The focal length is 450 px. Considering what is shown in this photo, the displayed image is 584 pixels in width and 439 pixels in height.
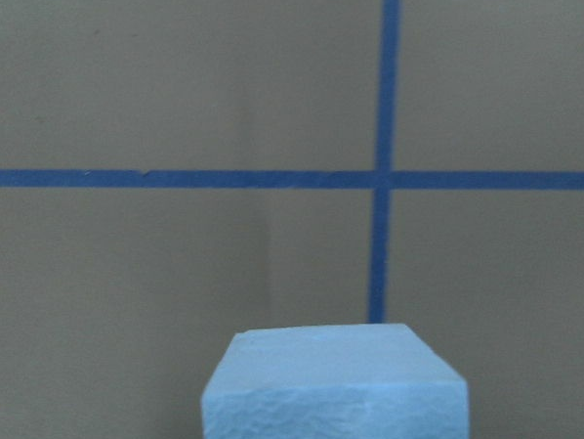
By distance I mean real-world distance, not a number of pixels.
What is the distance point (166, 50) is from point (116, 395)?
0.668 feet

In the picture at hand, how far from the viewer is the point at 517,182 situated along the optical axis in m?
0.260

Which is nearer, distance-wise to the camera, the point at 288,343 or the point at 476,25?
the point at 288,343

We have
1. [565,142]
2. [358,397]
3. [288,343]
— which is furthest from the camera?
[565,142]

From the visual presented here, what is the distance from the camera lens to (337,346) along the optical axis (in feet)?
0.492

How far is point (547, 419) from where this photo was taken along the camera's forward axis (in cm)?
26.0

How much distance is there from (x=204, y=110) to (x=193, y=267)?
91mm

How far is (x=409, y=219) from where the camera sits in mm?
261

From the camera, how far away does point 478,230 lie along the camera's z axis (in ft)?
0.857

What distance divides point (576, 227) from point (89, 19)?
0.309 metres

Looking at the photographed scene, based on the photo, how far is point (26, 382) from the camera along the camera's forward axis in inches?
10.55

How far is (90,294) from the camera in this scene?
26.7 cm

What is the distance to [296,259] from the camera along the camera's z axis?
0.863ft

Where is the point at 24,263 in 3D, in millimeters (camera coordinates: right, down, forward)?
(-157, 26, 268)

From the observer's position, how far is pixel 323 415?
0.119 m

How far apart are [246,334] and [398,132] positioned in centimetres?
15.4

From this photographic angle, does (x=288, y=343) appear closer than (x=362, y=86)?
Yes

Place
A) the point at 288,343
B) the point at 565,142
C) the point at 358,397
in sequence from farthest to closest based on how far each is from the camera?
1. the point at 565,142
2. the point at 288,343
3. the point at 358,397

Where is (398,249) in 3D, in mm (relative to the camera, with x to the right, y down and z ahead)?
(62, 18, 262)

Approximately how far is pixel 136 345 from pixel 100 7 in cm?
19.9

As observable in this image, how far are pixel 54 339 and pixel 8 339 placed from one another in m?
0.028

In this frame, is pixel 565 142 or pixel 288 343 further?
pixel 565 142

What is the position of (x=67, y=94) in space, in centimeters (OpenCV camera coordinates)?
(-13.1, -7.3, 26.6)
